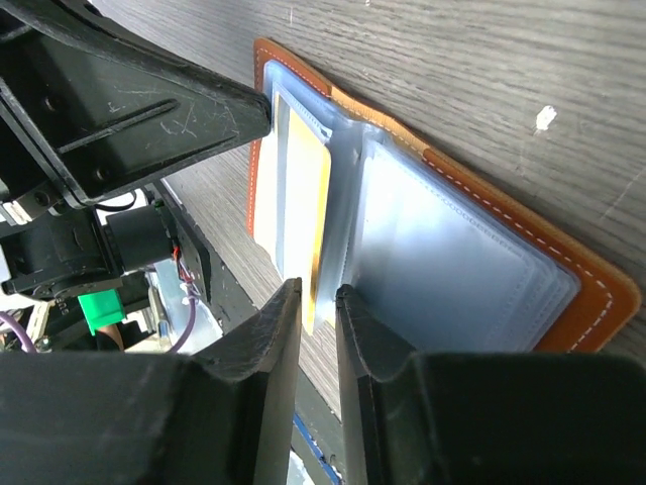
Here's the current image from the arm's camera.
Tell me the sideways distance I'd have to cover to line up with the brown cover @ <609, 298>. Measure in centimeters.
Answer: 6.0 cm right.
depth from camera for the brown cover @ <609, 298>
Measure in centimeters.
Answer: 7.9 cm.
